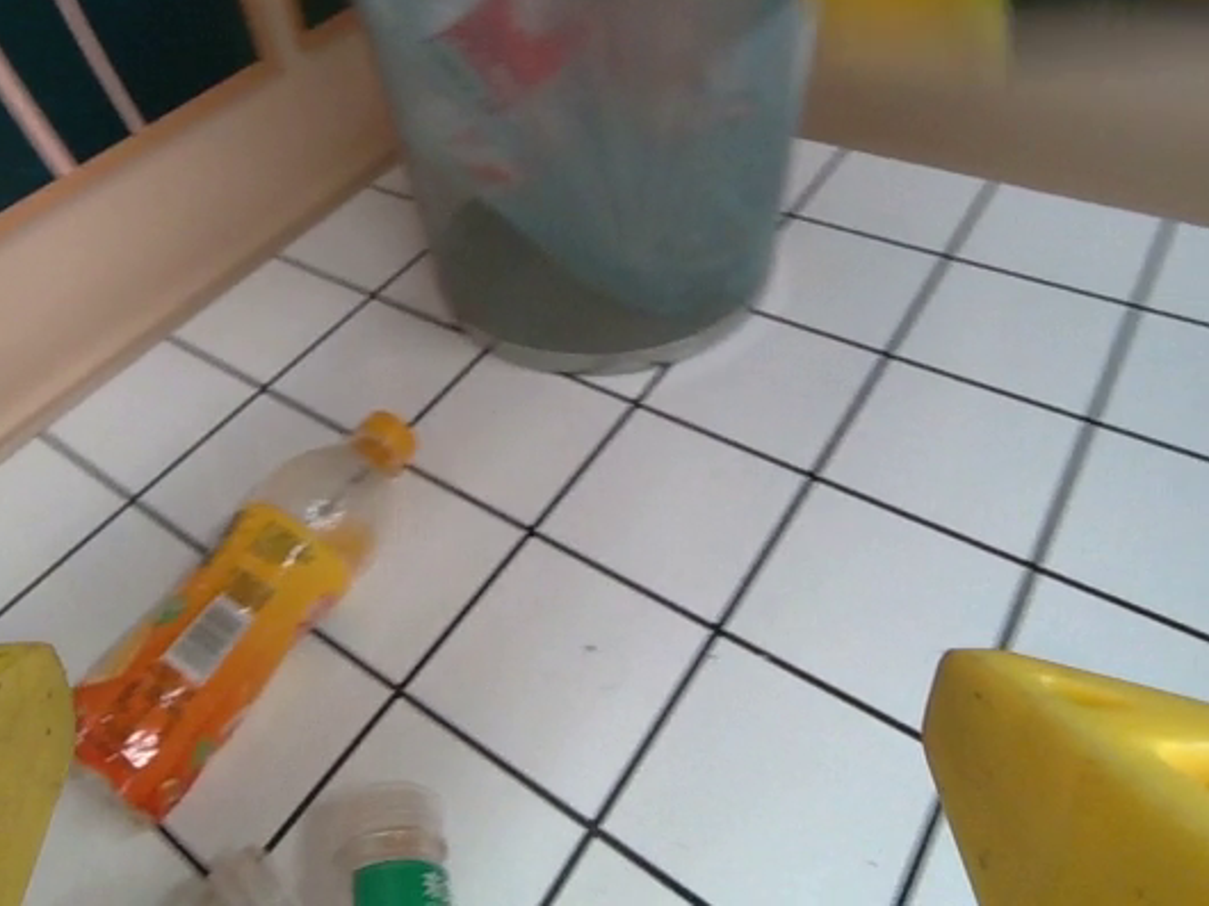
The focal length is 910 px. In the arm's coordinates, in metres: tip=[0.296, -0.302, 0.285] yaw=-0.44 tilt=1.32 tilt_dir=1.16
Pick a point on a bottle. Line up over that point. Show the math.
Bottle: at (165, 699)
Spot straight below the gripper: below the picture
Gap right in the picture: about -0.156 m
Gap up in the picture: about 0.129 m
Picture right, in the arm's axes = (cos(yaw), sin(yaw)) = (cos(-0.44), sin(-0.44)) = (0.905, -0.426)
Picture up, in the arm's axes = (-sin(yaw), cos(yaw)) = (0.426, 0.905)
Move = gap right * picture right + gap up * picture up = -0.156 * (0.905, -0.426) + 0.129 * (0.426, 0.905) = (-0.086, 0.183) m
Goal = tip + move = (0.296, -0.302) + (-0.086, 0.183) = (0.210, -0.119) m
Length of the move = sqrt((-0.086)^2 + 0.183^2) = 0.202 m
Already lined up (within 0.02 m)? 0.202 >= 0.02, so no
